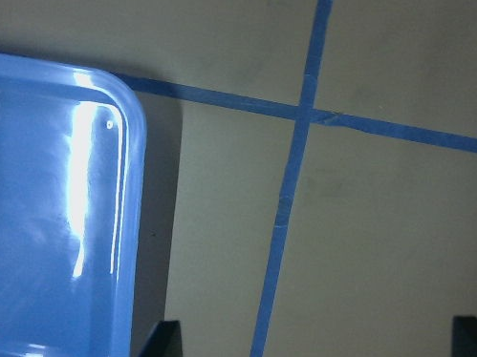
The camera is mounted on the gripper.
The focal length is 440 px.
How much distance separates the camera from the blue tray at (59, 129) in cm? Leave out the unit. 31.7
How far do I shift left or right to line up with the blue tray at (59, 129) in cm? 17.0 to the left
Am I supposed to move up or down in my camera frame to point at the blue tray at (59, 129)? up
